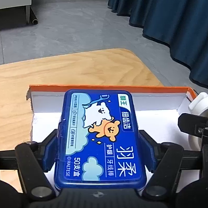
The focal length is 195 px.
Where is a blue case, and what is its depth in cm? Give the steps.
Location: (100, 138)
Opposite edges: (57, 139), (138, 138)
Size in pixels = sqrt((138 - 57)^2 + (139 - 138)^2) = 81 px
Real size: about 5.5 cm
Distance = focal length * real size / size in pixels = 195 * 5.5 / 81 = 13.2 cm
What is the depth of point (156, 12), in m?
1.169
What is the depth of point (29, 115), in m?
0.245
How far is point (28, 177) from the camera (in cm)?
6.8
